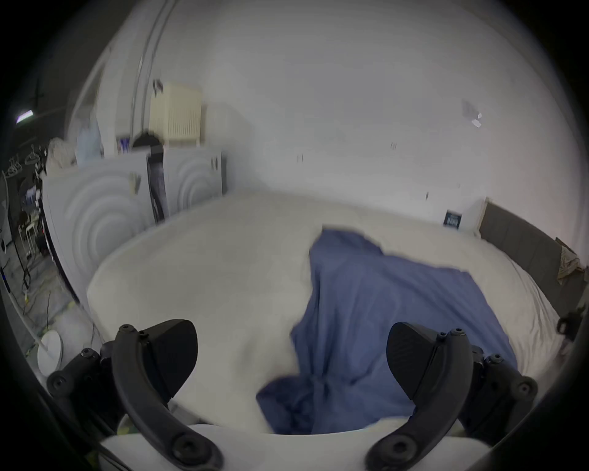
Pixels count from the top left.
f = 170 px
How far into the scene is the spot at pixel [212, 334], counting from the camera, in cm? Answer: around 27.0 centimetres
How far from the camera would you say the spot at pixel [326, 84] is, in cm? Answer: around 90.0 centimetres
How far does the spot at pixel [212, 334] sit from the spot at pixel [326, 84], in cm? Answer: around 143.7 centimetres
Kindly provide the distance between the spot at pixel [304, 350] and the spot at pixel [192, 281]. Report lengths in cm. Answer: around 31.3 centimetres
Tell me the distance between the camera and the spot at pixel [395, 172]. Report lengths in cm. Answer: around 104.6 centimetres
